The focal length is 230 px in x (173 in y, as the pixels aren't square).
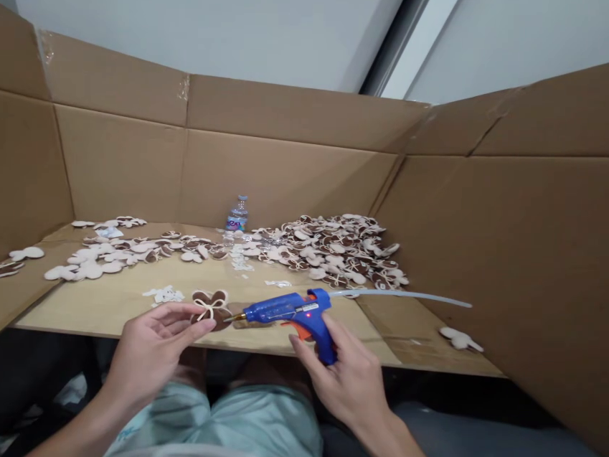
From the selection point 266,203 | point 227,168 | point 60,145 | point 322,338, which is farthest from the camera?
point 266,203

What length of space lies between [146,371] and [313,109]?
0.911 metres

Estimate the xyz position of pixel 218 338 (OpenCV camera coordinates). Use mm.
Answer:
(-137, 246, 342)

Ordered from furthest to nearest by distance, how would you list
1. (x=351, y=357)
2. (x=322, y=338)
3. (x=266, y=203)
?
(x=266, y=203), (x=322, y=338), (x=351, y=357)

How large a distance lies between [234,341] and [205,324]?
0.180 metres

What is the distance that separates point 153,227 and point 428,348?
0.818 metres

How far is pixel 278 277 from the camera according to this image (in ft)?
1.968

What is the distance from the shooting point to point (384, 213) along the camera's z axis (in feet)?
3.069

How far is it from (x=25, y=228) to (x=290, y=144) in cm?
86.1

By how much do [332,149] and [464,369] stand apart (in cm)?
79.0

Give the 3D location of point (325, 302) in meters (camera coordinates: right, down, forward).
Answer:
(0.022, 0.114, 0.281)

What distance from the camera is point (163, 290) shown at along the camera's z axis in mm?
404

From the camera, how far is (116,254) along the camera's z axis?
0.450m

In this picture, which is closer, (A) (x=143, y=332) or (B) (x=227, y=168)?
(A) (x=143, y=332)

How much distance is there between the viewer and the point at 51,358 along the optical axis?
506 mm

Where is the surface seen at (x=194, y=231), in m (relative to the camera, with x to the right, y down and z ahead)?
(-0.394, 0.014, 0.755)

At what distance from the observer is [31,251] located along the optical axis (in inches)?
13.52

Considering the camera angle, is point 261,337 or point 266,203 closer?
point 261,337

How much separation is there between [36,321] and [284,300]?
414 millimetres

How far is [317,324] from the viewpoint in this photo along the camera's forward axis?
0.266 metres

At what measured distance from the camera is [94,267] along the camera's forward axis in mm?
375

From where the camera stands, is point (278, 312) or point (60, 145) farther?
point (60, 145)

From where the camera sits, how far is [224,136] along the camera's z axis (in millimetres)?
723
